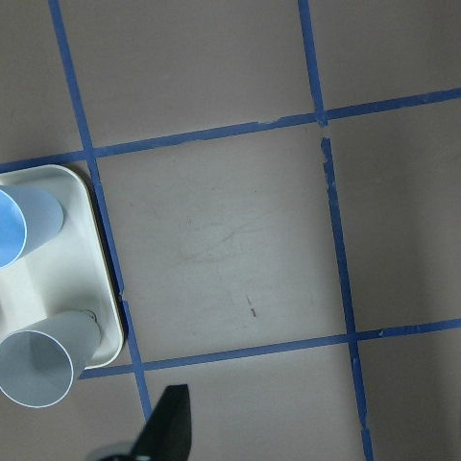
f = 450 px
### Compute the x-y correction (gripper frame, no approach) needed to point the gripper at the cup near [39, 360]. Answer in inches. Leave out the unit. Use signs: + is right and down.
[-10.6, 4.2]

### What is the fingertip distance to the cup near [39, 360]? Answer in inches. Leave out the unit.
16.0

